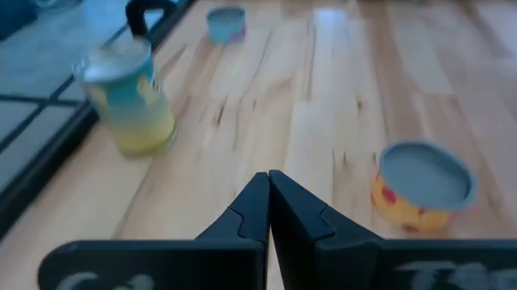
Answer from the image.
Input: How much higher or lower than the tool line is the can at (424, 186), as seen by the wrist camera? A rough figure will do. Reply in plain English.
Output: Just 5 cm down.
Input: Looking down from my wrist, is the can at (424, 186) off to my left? Reply YES or NO.
Output: NO
Input: How far is it, along the gripper's heading, from the fingertips to the can at (424, 186)? A rough figure will do. Reply in plain English.
Output: Approx. 9 cm.
